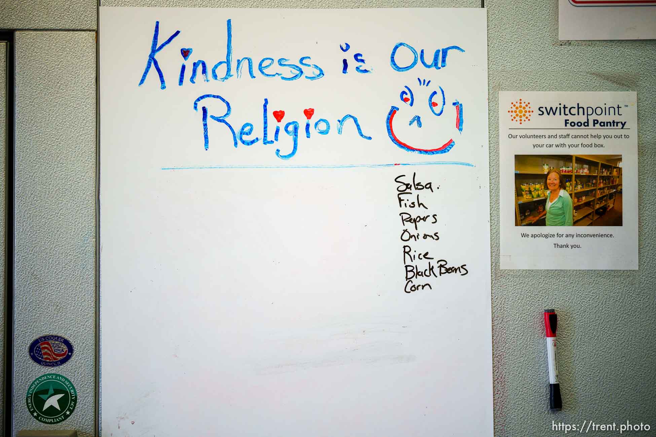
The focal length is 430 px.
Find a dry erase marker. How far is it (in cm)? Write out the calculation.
Position in the image: (552, 359)
Edge pixels: (550, 309), (556, 410)
Size in the image = √((556 - 550)² + (410 - 309)²) = 101 px
Actual size ≈ 15.4 cm
Depth = focal length · actual size / size in the image = 430 · 15.4 / 101 = 65.6 cm
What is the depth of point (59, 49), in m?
0.670
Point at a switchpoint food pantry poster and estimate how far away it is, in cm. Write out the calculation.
Position in the image: (568, 180)
Edge pixels: (565, 92), (571, 268)
Size in the image = √((571 - 565)² + (268 - 92)²) = 176 px
Actual size ≈ 27.5 cm
Depth = focal length · actual size / size in the image = 430 · 27.5 / 176 = 67.2 cm
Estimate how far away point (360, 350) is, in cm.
66.5
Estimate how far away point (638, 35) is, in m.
0.680
